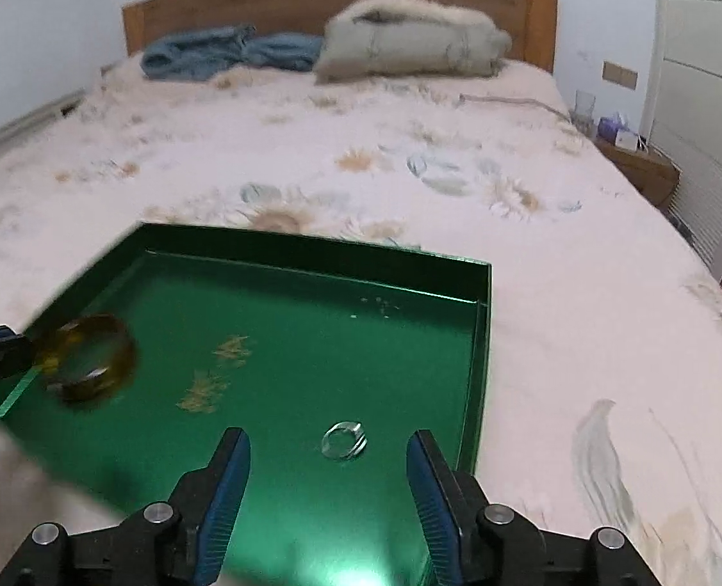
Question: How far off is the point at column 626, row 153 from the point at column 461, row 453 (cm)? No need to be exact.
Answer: ~136 cm

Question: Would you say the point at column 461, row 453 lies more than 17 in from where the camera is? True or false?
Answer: false

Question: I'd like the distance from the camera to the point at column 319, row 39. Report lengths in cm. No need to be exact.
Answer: ~116 cm

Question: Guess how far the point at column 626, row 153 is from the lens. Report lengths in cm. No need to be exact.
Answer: ~106 cm

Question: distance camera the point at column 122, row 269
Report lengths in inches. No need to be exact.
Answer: ~12 in

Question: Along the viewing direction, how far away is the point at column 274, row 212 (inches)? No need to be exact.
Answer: ~15 in

